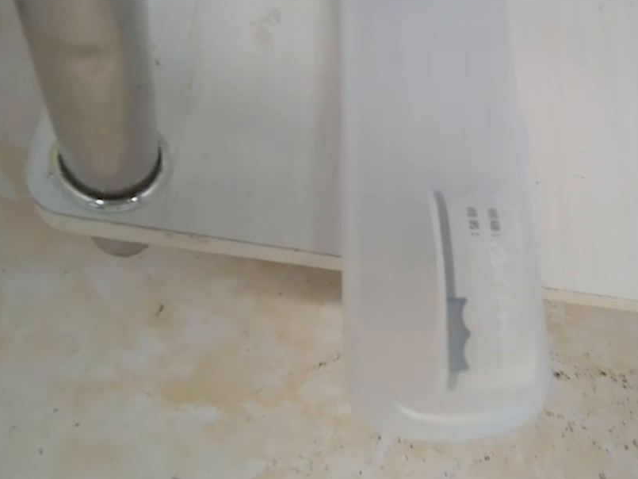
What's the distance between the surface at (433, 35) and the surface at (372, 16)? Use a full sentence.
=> The 3D distance between the surface at (433, 35) and the surface at (372, 16) comes to 2.6 centimeters.
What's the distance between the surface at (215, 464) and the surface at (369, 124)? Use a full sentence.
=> The 3D distance between the surface at (215, 464) and the surface at (369, 124) comes to 13.6 centimeters.
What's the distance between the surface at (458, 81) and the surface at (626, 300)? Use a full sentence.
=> The 3D distance between the surface at (458, 81) and the surface at (626, 300) comes to 11.9 centimeters.
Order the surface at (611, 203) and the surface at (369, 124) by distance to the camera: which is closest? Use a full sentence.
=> Of the surface at (369, 124) and the surface at (611, 203), the one nearer the lens is the surface at (369, 124).
